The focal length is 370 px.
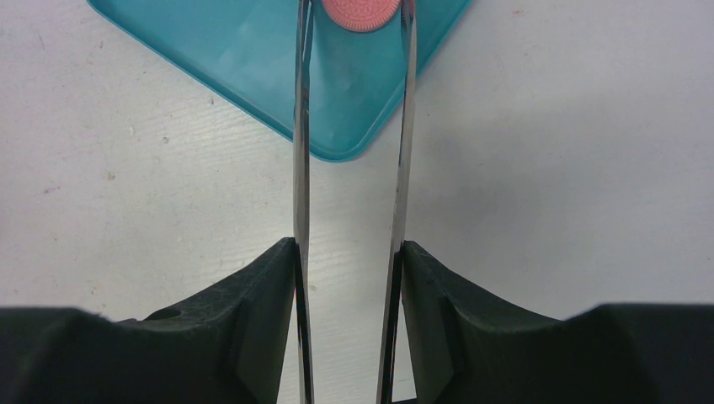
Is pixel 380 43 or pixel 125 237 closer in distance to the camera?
pixel 380 43

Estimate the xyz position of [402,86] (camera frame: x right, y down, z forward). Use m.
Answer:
(0.027, -0.066, 0.210)

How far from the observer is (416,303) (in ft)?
0.36

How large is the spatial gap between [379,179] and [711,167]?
0.645 feet

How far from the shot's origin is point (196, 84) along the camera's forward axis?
215 millimetres

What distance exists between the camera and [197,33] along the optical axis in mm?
208

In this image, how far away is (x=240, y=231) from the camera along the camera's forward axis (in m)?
0.23

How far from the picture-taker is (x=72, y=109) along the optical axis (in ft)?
0.72

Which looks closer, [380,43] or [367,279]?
[380,43]

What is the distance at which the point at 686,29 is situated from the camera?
7.91 inches

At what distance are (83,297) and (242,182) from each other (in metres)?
0.14

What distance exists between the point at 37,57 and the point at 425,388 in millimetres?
275

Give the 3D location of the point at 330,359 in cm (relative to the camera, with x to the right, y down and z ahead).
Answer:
(-1.6, 10.7, 24.5)

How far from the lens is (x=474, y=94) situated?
21.1 cm

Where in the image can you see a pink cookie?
(363, 11)

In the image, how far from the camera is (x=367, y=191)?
223mm

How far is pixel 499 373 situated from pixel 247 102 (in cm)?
19.9

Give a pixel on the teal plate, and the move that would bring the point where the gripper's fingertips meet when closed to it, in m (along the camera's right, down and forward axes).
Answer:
(237, 50), offset (-0.064, -0.105, 0.059)

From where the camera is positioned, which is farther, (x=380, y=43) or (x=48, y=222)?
(x=48, y=222)
